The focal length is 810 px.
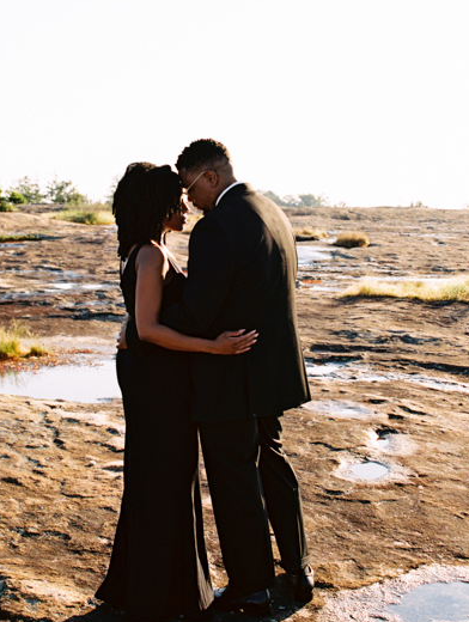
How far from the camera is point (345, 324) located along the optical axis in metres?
9.83

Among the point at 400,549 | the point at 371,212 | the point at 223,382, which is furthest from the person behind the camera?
the point at 371,212

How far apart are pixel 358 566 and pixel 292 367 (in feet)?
3.39

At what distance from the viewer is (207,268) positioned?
3.23m

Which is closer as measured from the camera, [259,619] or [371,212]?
[259,619]

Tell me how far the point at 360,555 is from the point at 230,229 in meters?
1.74

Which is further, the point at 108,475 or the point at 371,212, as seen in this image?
the point at 371,212

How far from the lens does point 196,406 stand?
3344mm

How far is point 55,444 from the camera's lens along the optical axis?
529 centimetres

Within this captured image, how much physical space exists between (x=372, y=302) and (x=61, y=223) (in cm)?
1059

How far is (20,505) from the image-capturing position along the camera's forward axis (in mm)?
4362

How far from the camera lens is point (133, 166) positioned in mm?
3273

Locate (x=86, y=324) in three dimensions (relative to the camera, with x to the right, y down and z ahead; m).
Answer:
(-1.78, 0.16, 9.72)

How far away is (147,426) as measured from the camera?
337cm

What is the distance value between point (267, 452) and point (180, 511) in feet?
1.51

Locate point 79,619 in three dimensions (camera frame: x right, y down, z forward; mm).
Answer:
(-621, 1222, 3328)

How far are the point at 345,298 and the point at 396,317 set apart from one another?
5.02ft

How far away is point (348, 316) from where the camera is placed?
1034 centimetres

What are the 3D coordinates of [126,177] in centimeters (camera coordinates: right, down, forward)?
(-45, -55, 330)

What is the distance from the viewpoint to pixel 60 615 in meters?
3.33

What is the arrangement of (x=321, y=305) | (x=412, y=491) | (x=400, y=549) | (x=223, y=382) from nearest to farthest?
(x=223, y=382) < (x=400, y=549) < (x=412, y=491) < (x=321, y=305)

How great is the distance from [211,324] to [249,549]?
945 mm

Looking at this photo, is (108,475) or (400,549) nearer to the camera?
(400,549)
